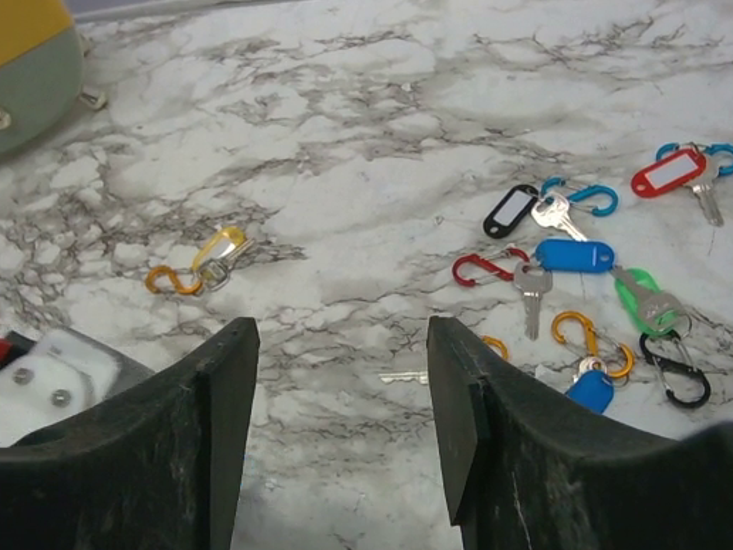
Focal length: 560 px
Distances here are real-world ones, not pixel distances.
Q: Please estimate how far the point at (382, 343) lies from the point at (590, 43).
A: Looks like 31 cm.
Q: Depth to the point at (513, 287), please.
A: Looks like 37 cm.
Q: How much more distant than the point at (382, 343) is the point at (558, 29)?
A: 11 cm behind.
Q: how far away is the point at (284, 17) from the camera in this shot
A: Somewhere near 60 cm.
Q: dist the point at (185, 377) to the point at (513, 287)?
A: 30 cm or so.
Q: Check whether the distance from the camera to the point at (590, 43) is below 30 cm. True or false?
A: false
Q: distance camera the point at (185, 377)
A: Close to 10 cm.
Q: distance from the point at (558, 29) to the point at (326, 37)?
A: Estimated: 23 cm.
